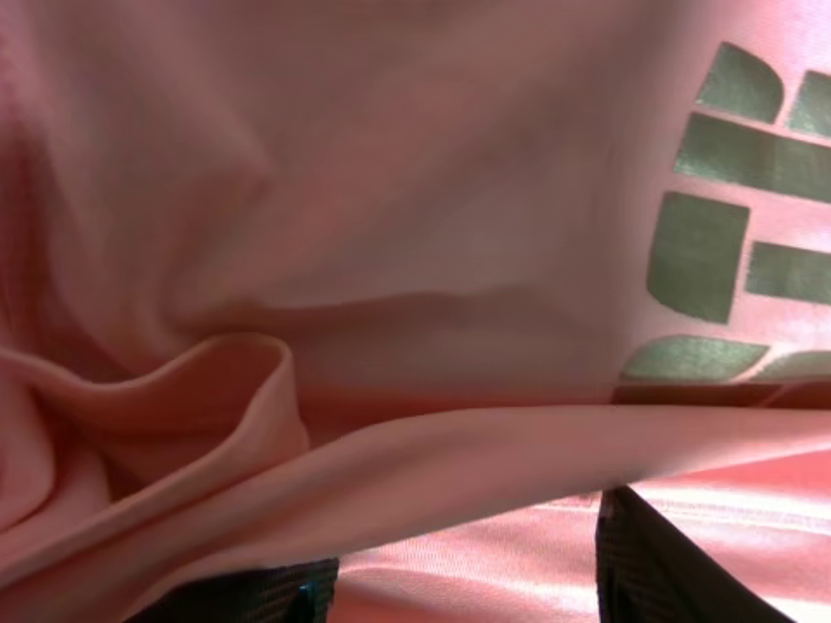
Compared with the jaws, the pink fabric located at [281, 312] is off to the left.
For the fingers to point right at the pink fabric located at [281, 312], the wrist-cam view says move up.
